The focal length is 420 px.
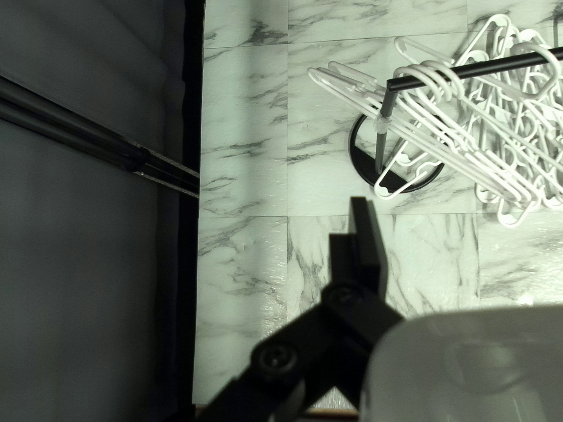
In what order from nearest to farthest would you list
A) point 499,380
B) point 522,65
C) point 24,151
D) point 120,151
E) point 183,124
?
point 499,380, point 522,65, point 24,151, point 120,151, point 183,124

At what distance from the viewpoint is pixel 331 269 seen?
124 millimetres

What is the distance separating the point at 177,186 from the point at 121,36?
0.964 ft

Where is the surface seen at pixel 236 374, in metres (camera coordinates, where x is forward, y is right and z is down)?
(0.700, -0.072, 0.266)

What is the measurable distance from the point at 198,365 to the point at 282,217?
0.282 meters

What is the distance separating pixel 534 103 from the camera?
640 mm

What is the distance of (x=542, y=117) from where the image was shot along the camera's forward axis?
0.639m

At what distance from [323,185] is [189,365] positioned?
15.19 inches

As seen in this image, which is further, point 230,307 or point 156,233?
point 156,233

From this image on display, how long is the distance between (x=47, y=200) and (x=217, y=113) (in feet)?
1.034

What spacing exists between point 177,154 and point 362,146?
1.327 feet

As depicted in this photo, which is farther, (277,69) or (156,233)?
(156,233)

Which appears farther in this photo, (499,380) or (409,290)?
(409,290)

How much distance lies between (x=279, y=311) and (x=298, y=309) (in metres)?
0.032

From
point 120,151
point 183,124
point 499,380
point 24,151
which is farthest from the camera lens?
point 183,124

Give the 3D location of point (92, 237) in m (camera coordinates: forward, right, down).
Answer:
(0.661, -0.280, 0.040)

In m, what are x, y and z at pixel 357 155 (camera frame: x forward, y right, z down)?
(0.710, 0.126, -0.092)

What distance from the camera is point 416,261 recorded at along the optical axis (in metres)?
0.671

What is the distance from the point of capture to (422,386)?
0.226 feet

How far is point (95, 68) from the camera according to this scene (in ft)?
2.231

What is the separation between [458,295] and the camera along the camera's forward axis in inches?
25.60

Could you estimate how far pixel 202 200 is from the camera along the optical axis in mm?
755

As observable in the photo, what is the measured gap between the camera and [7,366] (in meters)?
0.501
